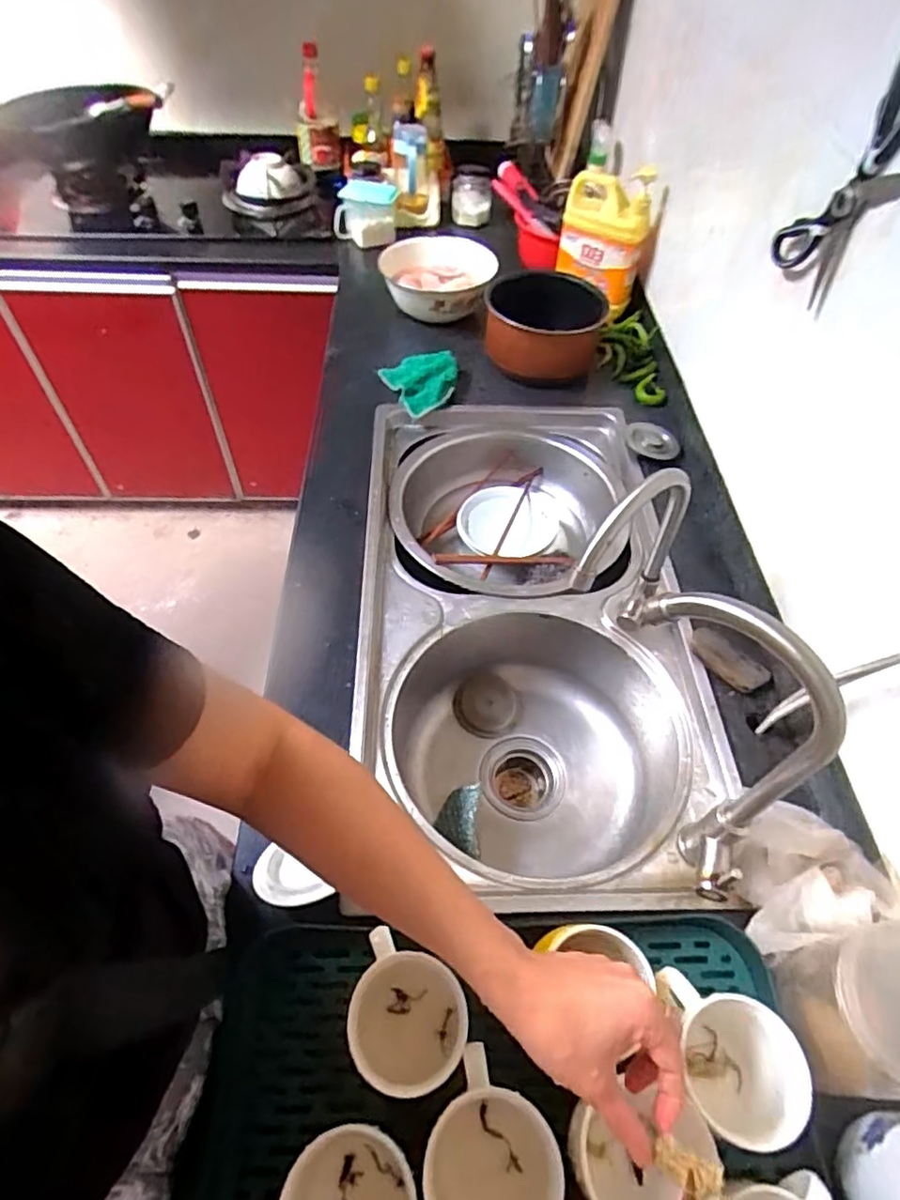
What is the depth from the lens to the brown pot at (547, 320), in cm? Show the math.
Edges: (485, 320), (608, 320)
True span across the line of sight ≈ 21.3 cm
Span in the image = 608 − 485 = 123 px
Focal length ≈ 610 px
Distance from the camera = focal length × true span ÷ span in the image = 610 × 21.3 ÷ 123 = 105.6 cm
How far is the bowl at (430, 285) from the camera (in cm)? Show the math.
Edges: (378, 267), (499, 267)
True span across the line of sight ≈ 23.2 cm
Span in the image = 499 − 378 = 121 px
Distance from the camera = focal length × true span ÷ span in the image = 610 × 23.2 ÷ 121 = 117.0 cm
